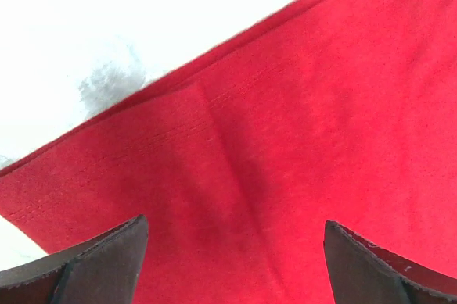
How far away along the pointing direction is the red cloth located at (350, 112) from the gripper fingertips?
10.0 cm.

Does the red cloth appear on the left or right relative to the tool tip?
Right.

